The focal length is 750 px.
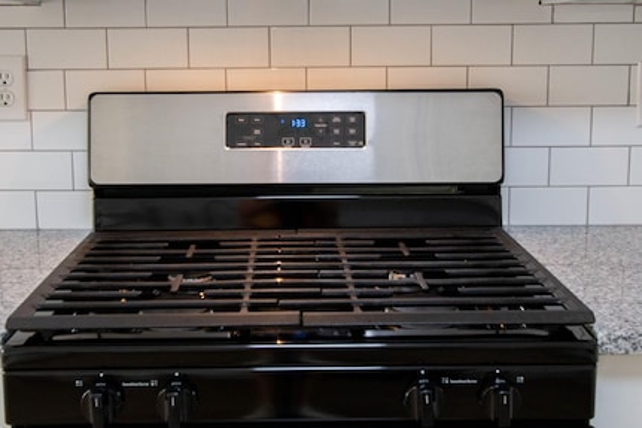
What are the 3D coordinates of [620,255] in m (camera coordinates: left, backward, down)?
(-0.51, -1.30, 0.07)

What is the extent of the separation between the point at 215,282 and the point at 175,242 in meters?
0.29

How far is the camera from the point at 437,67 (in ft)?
4.80

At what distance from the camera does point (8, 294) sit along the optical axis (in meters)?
1.06

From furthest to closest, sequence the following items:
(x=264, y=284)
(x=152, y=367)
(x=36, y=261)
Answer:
(x=36, y=261), (x=264, y=284), (x=152, y=367)

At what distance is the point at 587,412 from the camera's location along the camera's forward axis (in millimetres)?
931

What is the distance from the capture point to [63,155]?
1469mm

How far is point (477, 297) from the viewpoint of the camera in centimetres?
103

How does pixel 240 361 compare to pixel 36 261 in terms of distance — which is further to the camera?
pixel 36 261

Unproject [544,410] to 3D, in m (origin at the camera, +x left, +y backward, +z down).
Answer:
(-0.27, -0.93, 0.24)

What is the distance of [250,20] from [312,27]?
0.39ft

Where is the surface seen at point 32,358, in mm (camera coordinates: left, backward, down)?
(346, -893, 173)

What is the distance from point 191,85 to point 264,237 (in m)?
0.34

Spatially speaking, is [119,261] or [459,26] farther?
[459,26]

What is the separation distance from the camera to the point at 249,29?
4.70ft

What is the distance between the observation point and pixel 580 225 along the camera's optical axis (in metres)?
1.53

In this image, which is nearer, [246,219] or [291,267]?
[291,267]

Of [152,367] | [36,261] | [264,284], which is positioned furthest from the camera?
[36,261]

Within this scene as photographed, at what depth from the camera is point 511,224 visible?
5.02 feet

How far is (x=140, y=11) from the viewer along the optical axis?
4.65 ft

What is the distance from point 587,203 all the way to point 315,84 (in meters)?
0.60

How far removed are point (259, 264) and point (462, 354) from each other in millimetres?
390

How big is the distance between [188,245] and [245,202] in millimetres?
146
